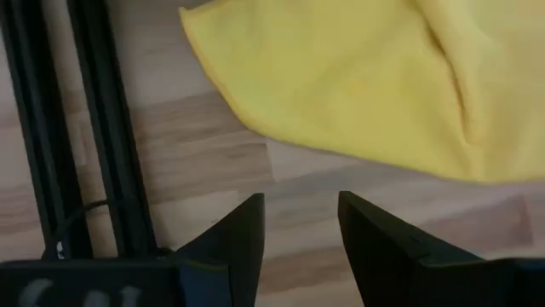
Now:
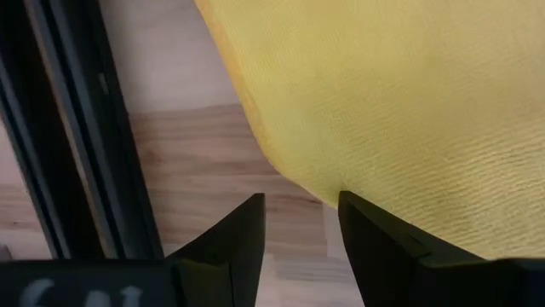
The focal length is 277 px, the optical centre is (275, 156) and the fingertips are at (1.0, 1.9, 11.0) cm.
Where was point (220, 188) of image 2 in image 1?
[197, 149]
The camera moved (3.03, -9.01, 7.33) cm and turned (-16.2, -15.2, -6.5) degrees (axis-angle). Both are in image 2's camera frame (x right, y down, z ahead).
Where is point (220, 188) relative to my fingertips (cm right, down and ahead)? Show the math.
Same point in image 1: (197, 149)
Lens distortion: small
With the camera's turn undone = (197, 149) rotated by (16.2, 15.2, 6.5) degrees = (277, 65)
Parallax in y = 65 - 188 = -123 px
Pixels from centre = 65 - 156 = -91 px
Depth = (focal length × move down - pixels from centre × move ahead) / parallax = (277 × (-9.01) - (-91) × 7.33) / (-123) = (-2495.77 - (-667.03)) / (-123) = -1828.74 / (-123) = 14.9 cm
Right of the camera = (x - centre x) × depth / focal length = (220 - 275) × 14.9 / 277 = -3.0 cm
Down from the camera = (y - centre y) × depth / focal length = (188 - 156) × 14.9 / 277 = 1.7 cm
From the fingertips = (right, down, depth) - fingertips = (-3.0, 1.7, 14.9) - (1.0, 1.9, 11.0) = (-4.0, -0.2, 3.9) cm
Between the fingers? no
